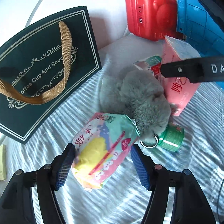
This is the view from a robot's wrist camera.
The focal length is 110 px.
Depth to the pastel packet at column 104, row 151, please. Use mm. 95 millimetres.
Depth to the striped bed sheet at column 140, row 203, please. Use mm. 109 millimetres.
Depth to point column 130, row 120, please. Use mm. 117 millimetres.
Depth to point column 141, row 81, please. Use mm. 131 millimetres.
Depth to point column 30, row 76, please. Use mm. 130 millimetres.
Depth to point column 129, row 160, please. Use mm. 148 millimetres.
